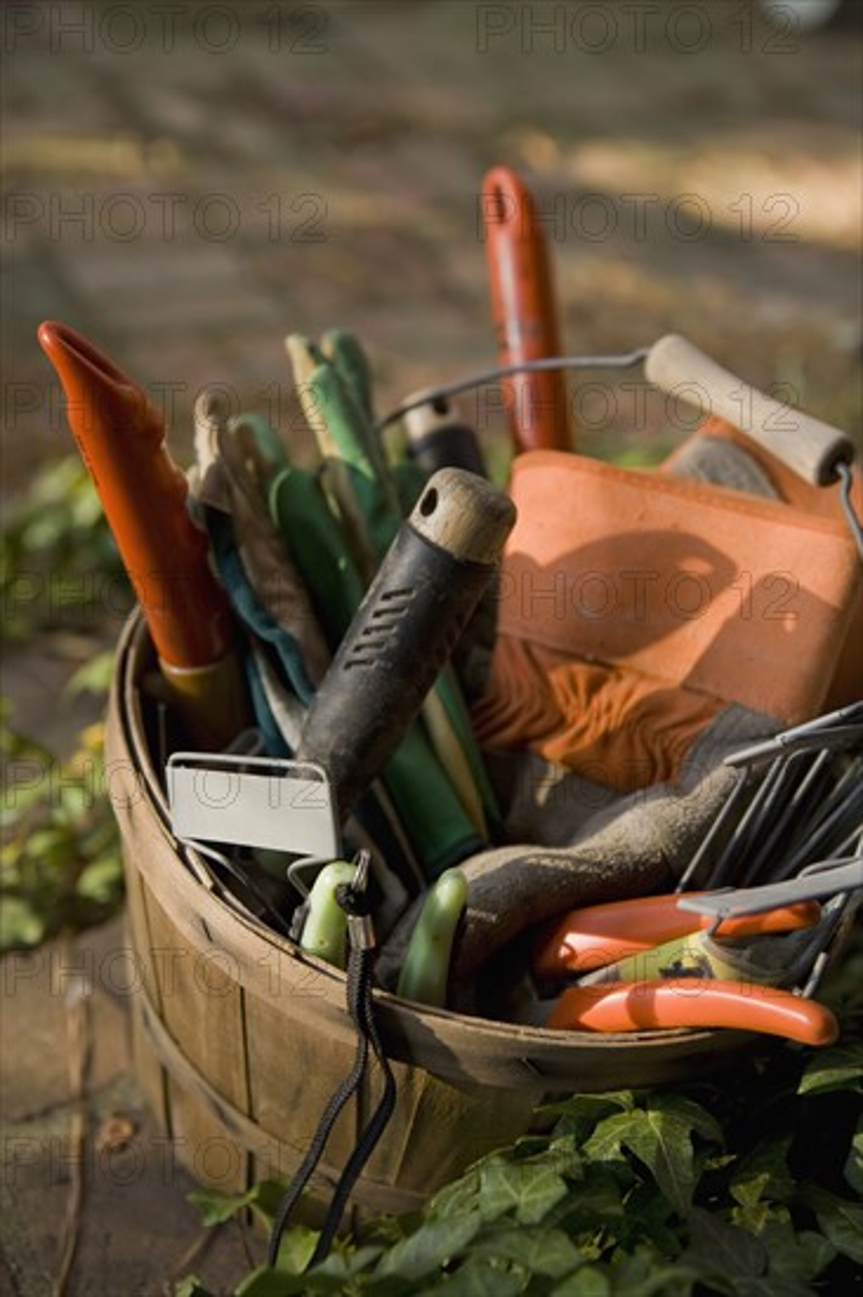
What width must the gripper clear to close on the orange plastic grip at (142,501) in centimetres? Round it. Say it as you would aloud.
=> three centimetres
Give me the width of the black handled tool at (406,628), please. Use centimetres. Round it. Say it as you would aloud.
=> four centimetres
I'd like the real length of the orange plastic grip at (142,501), please. Use centimetres. Round it. Say it as you would aloud.
=> fourteen centimetres
What does the basket handle at (748,409) measure lengthwise in centimetres? Round it. Say it as you would aloud.
=> nine centimetres
